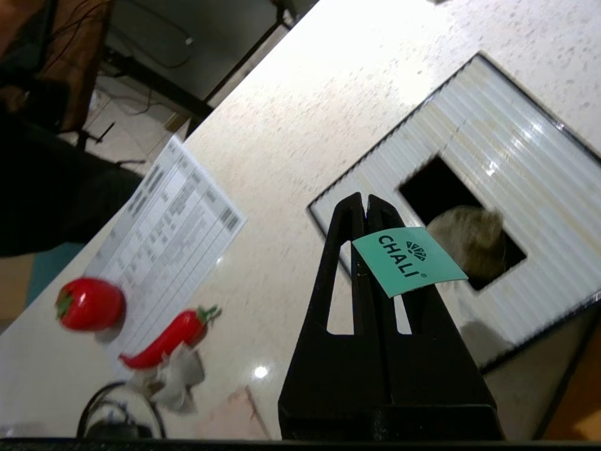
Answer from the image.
[request] How far into the scene is the red tomato @ x=90, y=304, counting from the camera (centimetres)?
[reply] about 54.5 cm
[request] How far into the scene is the black box @ x=560, y=206, counting from the camera (centimetres)?
[reply] about 17.5 cm
[request] How far into the scene is the red chilli @ x=169, y=331, counting from the camera (centimetres)?
[reply] about 48.4 cm
